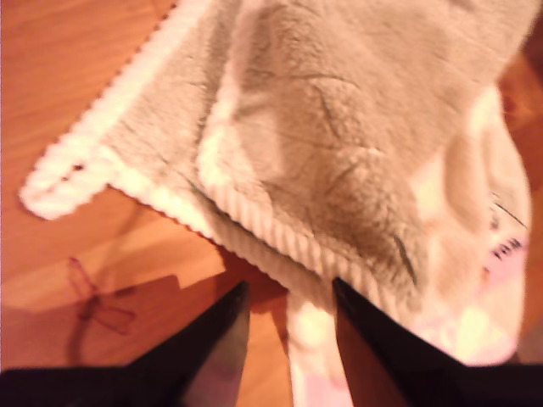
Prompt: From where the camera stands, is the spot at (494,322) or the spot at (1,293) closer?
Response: spot at (1,293)

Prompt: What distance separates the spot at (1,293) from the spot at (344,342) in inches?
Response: 5.0

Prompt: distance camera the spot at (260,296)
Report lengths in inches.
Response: 7.4

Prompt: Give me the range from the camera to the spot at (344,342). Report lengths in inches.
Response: 4.4

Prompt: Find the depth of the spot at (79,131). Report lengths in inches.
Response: 5.9

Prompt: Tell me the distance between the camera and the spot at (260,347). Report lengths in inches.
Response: 7.4

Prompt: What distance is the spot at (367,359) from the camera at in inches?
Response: 3.7

